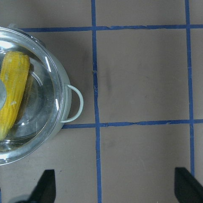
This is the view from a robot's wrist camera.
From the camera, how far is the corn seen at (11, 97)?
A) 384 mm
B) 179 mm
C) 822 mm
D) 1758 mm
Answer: A) 384 mm
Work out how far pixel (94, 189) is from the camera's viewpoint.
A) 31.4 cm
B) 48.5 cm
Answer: B) 48.5 cm
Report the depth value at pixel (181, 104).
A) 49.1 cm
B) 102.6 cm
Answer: A) 49.1 cm
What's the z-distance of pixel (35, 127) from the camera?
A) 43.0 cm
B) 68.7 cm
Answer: A) 43.0 cm
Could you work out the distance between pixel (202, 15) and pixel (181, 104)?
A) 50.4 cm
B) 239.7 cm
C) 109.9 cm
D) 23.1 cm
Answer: D) 23.1 cm
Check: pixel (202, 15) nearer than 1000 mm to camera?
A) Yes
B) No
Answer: A) Yes
